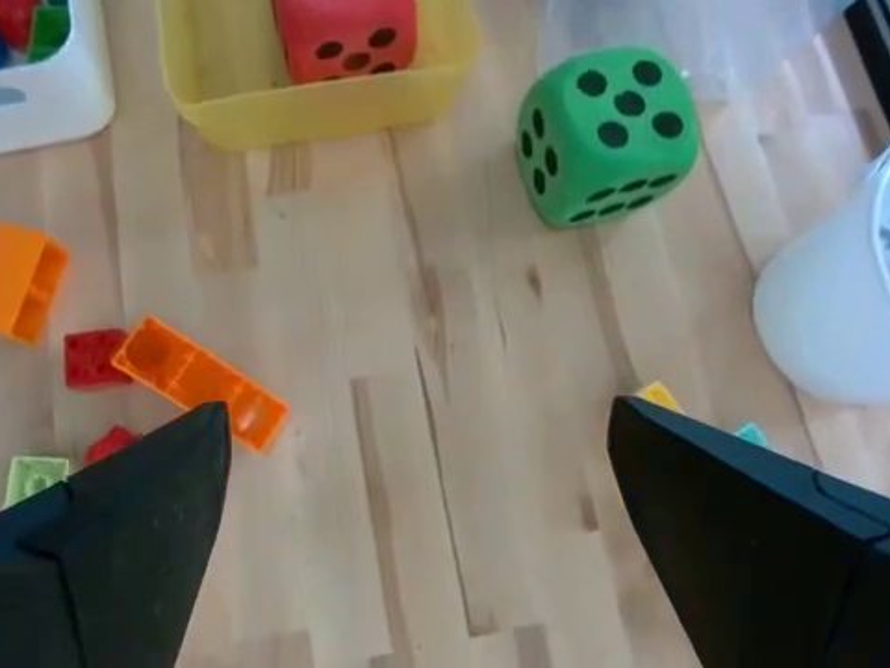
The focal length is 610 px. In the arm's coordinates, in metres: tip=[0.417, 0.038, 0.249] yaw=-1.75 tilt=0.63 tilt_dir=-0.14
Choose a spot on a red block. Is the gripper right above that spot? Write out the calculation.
Red block: pixel (349, 38)
Spot straight below the gripper: (407, 479)
Gap right in the picture ≈ -0.032 m
Gap up in the picture ≈ 0.245 m
Picture right, in the arm's axes = (cos(yaw), sin(yaw)) = (cos(-1.75), sin(-1.75)) = (-0.178, -0.984)
Picture up, in the arm's axes = (-sin(yaw), cos(yaw)) = (0.984, -0.178)
Move = gap right · picture right + gap up · picture up = -0.032 · (-0.178, -0.984) + 0.245 · (0.984, -0.178) = (0.247, -0.012) m
Target = tip + move = (0.417, 0.038) + (0.247, -0.012) = (0.664, 0.026) m
Distance to move = √(0.247² + (-0.012)²) = 0.247 m
Lined up (within 0.02 m)? 0.247 ≥ 0.02, so no
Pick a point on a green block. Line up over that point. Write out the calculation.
Green block: pixel (36, 472)
Spot straight below the gripper: (407, 479)
Gap right in the picture ≈ -0.204 m
Gap up in the picture ≈ 0.002 m
Picture right, in the arm's axes = (cos(yaw), sin(yaw)) = (cos(-1.75), sin(-1.75)) = (-0.178, -0.984)
Picture up, in the arm's axes = (-sin(yaw), cos(yaw)) = (0.984, -0.178)
Move = gap right · picture right + gap up · picture up = -0.204 · (-0.178, -0.984) + 0.002 · (0.984, -0.178) = (0.038, 0.200) m
Target = tip + move = (0.417, 0.038) + (0.038, 0.200) = (0.455, 0.238) m
Distance to move = √(0.038² + 0.200²) = 0.204 m
Lined up already (within 0.02 m)? 0.204 ≥ 0.02, so no
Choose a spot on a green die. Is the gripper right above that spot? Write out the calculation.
Green die: pixel (609, 114)
Spot straight below the gripper: (407, 479)
Gap right in the picture ≈ 0.110 m
Gap up in the picture ≈ 0.190 m
Picture right, in the arm's axes = (cos(yaw), sin(yaw)) = (cos(-1.75), sin(-1.75)) = (-0.178, -0.984)
Picture up, in the arm's axes = (-sin(yaw), cos(yaw)) = (0.984, -0.178)
Move = gap right · picture right + gap up · picture up = 0.110 · (-0.178, -0.984) + 0.190 · (0.984, -0.178) = (0.167, -0.142) m
Target = tip + move = (0.417, 0.038) + (0.167, -0.142) = (0.584, -0.104) m
Distance to move = √(0.167² + (-0.142)²) = 0.219 m
Lined up (within 0.02 m)? 0.219 ≥ 0.02, so no
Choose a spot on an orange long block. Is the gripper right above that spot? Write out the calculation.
Orange long block: pixel (160, 359)
Spot straight below the gripper: (407, 479)
Gap right in the picture ≈ -0.132 m
Gap up in the picture ≈ 0.060 m
Picture right, in the arm's axes = (cos(yaw), sin(yaw)) = (cos(-1.75), sin(-1.75)) = (-0.178, -0.984)
Picture up, in the arm's axes = (-sin(yaw), cos(yaw)) = (0.984, -0.178)
Move = gap right · picture right + gap up · picture up = -0.132 · (-0.178, -0.984) + 0.060 · (0.984, -0.178) = (0.083, 0.119) m
Target = tip + move = (0.417, 0.038) + (0.083, 0.119) = (0.500, 0.157) m
Distance to move = √(0.083² + 0.119²) = 0.145 m
Lined up (within 0.02 m)? 0.145 ≥ 0.02, so no
